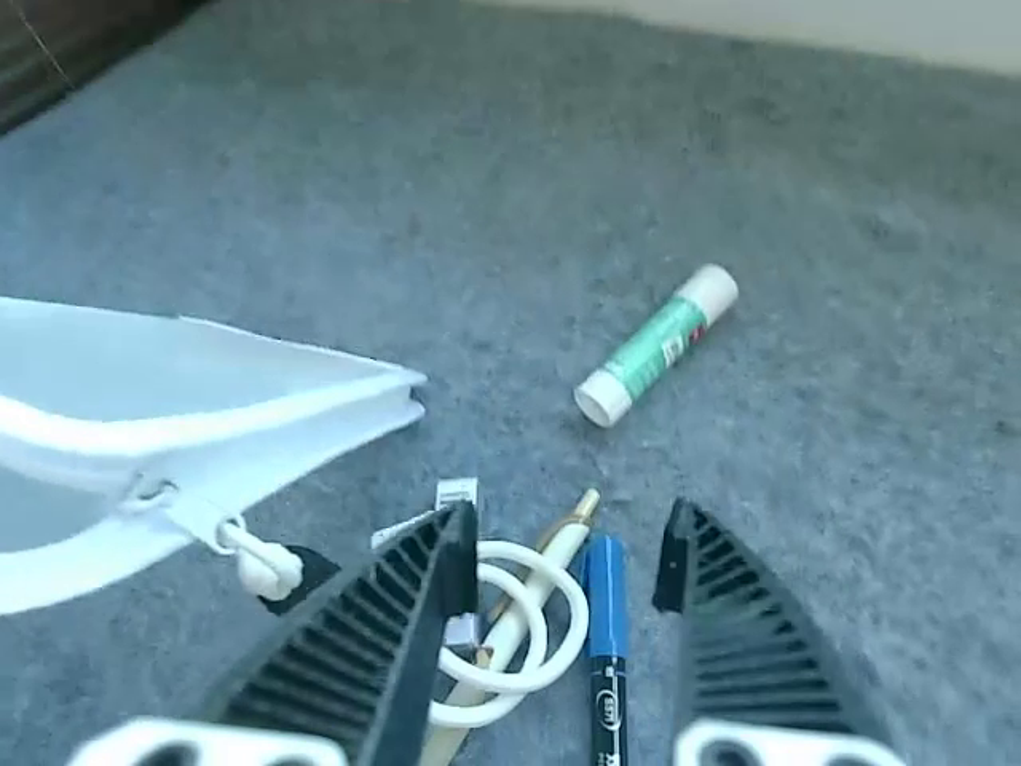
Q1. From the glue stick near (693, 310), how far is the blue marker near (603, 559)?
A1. Roughly 4 inches.

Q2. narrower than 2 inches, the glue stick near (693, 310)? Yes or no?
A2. Yes.

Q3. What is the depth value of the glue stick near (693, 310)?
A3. Roughly 11 inches.

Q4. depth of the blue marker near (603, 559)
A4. Roughly 10 inches.

